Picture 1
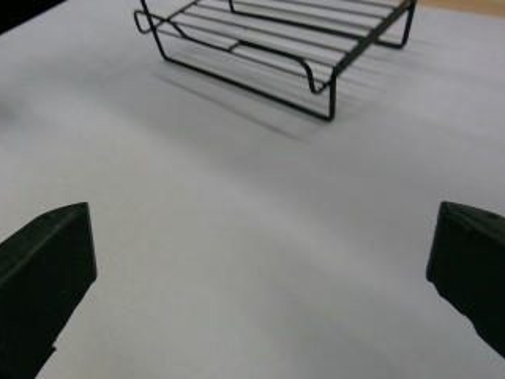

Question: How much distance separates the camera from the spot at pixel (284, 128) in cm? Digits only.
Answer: 25.4

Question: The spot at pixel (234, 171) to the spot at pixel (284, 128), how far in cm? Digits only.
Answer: 5.2

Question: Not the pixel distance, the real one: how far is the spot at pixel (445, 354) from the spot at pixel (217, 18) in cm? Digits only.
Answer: 37.6

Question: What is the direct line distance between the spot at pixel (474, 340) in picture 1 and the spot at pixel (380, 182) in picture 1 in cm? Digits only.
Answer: 9.2

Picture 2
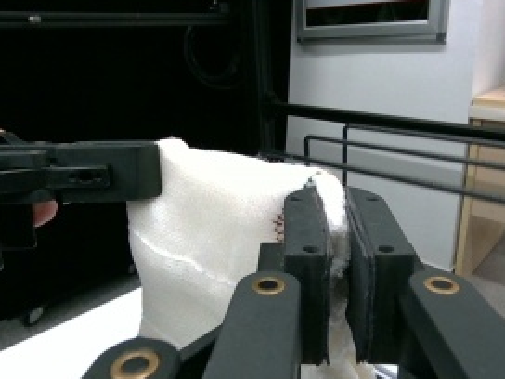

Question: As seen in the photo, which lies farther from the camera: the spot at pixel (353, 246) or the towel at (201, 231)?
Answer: towel at (201, 231)

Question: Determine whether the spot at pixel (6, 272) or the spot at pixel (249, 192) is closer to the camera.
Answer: spot at pixel (249, 192)

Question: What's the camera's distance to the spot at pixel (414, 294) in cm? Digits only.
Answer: 6.4

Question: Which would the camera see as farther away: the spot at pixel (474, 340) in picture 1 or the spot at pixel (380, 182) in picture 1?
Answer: spot at pixel (380, 182) in picture 1

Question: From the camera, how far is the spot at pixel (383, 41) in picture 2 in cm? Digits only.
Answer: 141.1

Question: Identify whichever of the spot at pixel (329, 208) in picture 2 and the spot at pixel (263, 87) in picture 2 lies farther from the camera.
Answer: spot at pixel (263, 87) in picture 2

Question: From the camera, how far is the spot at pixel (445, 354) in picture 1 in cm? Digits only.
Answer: 14.9

